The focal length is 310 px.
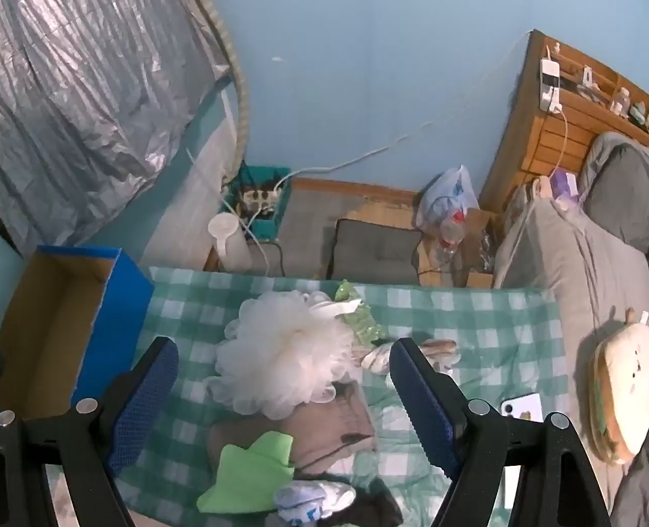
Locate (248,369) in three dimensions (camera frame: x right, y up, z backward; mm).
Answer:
(-74, -107, -297)

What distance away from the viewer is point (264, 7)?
81.5cm

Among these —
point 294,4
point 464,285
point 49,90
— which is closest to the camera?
point 49,90

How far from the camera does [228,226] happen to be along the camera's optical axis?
1.115 metres

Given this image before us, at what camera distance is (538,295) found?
43.2 cm

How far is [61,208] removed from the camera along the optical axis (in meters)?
0.463

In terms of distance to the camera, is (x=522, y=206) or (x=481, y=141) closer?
(x=522, y=206)

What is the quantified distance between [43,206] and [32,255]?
0.118 meters

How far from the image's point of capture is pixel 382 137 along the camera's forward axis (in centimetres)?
124.2

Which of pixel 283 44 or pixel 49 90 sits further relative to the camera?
pixel 283 44

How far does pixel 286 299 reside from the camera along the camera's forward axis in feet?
1.109

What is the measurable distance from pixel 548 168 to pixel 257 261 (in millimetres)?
1253

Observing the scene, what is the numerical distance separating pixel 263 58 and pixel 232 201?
659 mm

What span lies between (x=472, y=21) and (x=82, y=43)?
113.4 cm

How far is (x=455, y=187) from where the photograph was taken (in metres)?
1.181

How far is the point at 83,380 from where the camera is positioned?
0.273 m

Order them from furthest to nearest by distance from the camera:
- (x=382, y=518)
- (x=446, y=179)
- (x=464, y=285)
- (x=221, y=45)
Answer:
1. (x=446, y=179)
2. (x=464, y=285)
3. (x=221, y=45)
4. (x=382, y=518)

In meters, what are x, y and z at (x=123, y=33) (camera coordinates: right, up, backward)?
(-0.460, 0.560, -0.485)

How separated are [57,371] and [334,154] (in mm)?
1300

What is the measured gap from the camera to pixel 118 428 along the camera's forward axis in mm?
58

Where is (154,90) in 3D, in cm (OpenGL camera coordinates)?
(-44.0, 46.8, -65.5)

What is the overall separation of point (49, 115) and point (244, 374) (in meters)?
0.590

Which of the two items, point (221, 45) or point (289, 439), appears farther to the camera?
point (221, 45)
